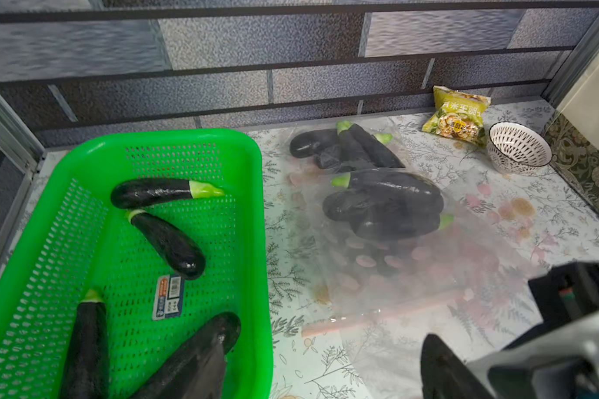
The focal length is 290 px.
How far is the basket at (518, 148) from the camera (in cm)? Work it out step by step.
True size ≈ 12.5 cm
Edge pixels: (487, 146), (551, 151)
Size in the image = √((551 − 487)² + (151 − 146)²) = 64 px
Depth = focal length × true size ÷ size in the image = 290 × 12.5 ÷ 64 = 56.6 cm
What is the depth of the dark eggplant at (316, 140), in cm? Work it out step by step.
True size ≈ 9.3 cm
Edge pixels: (289, 149), (336, 134)
Size in the image = √((336 − 289)² + (149 − 134)²) = 49 px
Depth = focal length × true size ÷ size in the image = 290 × 9.3 ÷ 49 = 55.0 cm
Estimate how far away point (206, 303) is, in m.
0.387
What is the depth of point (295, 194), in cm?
50.9
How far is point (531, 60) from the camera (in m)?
0.708
